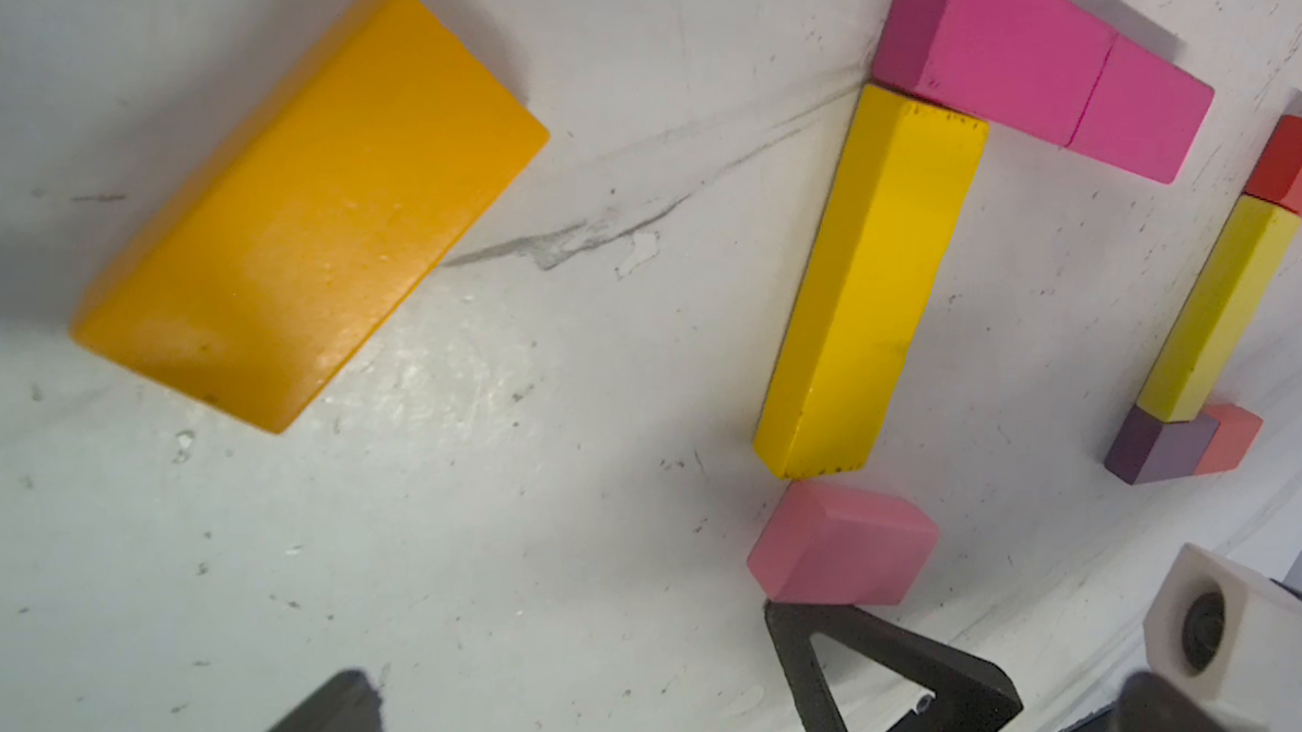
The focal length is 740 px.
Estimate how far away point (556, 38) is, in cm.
12.2
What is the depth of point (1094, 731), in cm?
47.6
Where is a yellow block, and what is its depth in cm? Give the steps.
Location: (338, 193)
Endpoints: (163, 383), (468, 53)
Apparent size = sqrt((468 - 163)**2 + (383 - 53)**2) = 449 px
Physical size ~ 5.8 cm
Depth = focal length * physical size / apparent size = 740 * 5.8 / 449 = 9.6 cm
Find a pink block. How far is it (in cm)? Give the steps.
Location: (841, 549)
Endpoints: (830, 603), (856, 489)
Apparent size = sqrt((856 - 830)**2 + (603 - 489)**2) = 117 px
Physical size ~ 3.5 cm
Depth = focal length * physical size / apparent size = 740 * 3.5 / 117 = 22.1 cm
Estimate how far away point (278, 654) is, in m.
0.141
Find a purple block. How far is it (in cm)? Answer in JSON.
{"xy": [1154, 449], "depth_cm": 30.4}
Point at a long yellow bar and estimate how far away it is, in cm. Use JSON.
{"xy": [1256, 235], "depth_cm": 27.7}
